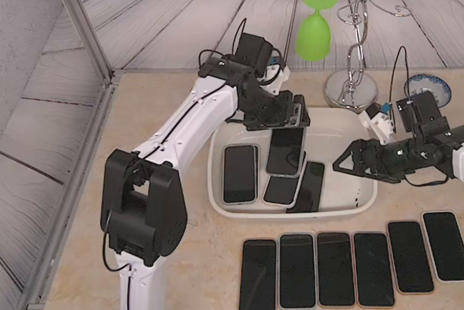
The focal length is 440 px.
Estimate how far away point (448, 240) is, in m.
0.913
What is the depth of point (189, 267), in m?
0.887
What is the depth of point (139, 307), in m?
0.595
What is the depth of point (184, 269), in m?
0.884
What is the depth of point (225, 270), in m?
0.882
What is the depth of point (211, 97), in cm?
63.2
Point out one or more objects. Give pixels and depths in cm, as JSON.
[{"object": "blue purple case phone", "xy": [449, 249], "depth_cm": 90.1}, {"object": "mint green case phone", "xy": [241, 170], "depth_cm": 98.3}, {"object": "pink case phone front", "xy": [371, 284], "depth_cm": 84.9}, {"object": "pink case phone behind", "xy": [333, 253], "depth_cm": 88.7}, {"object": "metal glass rack stand", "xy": [354, 89], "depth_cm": 117.4}, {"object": "pale pink case phone", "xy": [413, 274], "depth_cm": 86.8}]
